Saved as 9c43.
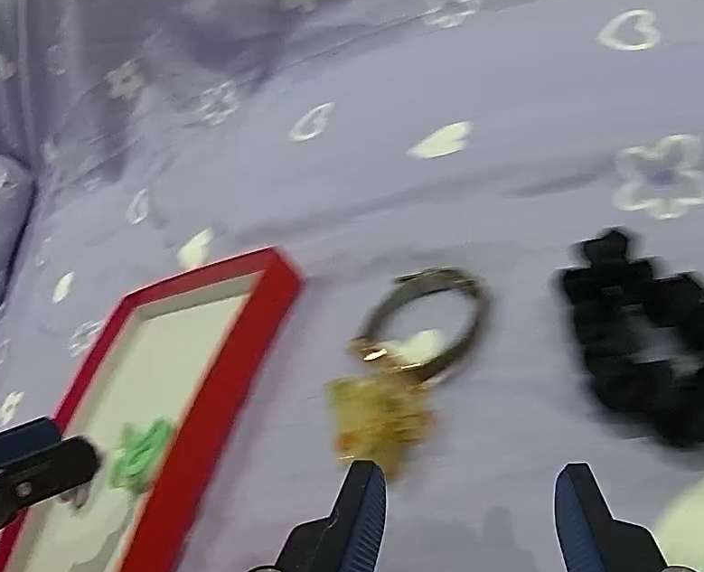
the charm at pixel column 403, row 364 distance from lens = 8.8 inches.
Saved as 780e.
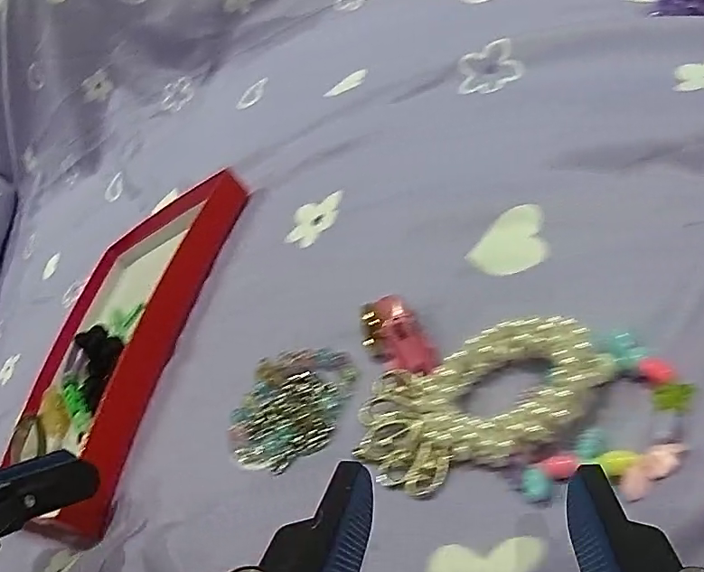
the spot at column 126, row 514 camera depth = 10.5 inches.
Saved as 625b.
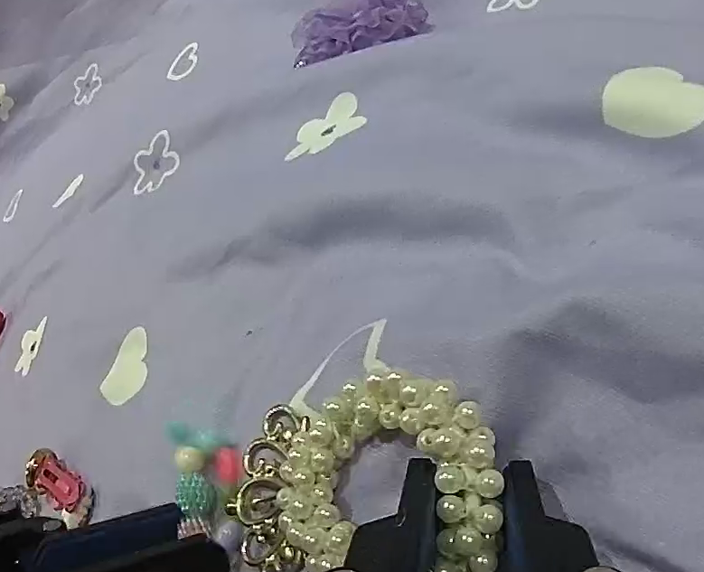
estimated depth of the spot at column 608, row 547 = 3.6 inches.
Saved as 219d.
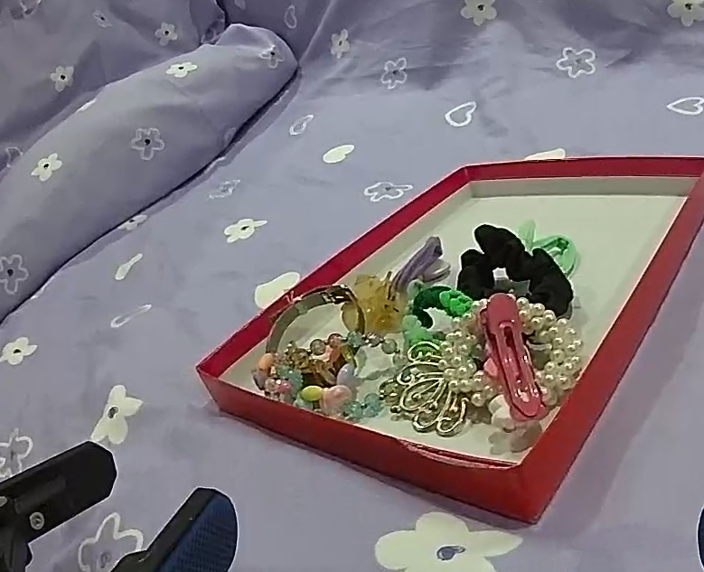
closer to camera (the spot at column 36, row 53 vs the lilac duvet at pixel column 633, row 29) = The lilac duvet at pixel column 633, row 29.
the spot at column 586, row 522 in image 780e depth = 3.7 inches.
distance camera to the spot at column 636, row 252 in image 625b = 5.3 inches.
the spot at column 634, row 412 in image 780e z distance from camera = 5.8 inches.
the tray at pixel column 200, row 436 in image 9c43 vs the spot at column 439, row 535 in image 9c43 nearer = The spot at column 439, row 535 in image 9c43.
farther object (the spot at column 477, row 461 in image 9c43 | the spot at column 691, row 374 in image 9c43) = The spot at column 477, row 461 in image 9c43.
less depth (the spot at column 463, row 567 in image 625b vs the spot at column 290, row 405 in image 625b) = The spot at column 463, row 567 in image 625b.
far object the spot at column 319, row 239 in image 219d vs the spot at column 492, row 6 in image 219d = The spot at column 492, row 6 in image 219d.
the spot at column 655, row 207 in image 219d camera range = 13.1 inches.
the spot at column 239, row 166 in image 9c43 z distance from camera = 18.5 inches.
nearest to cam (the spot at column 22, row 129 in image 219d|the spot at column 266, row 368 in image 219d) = The spot at column 266, row 368 in image 219d.
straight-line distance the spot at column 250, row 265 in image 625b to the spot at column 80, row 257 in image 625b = 7.4 inches.
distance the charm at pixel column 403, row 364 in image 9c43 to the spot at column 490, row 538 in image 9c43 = 3.2 inches.
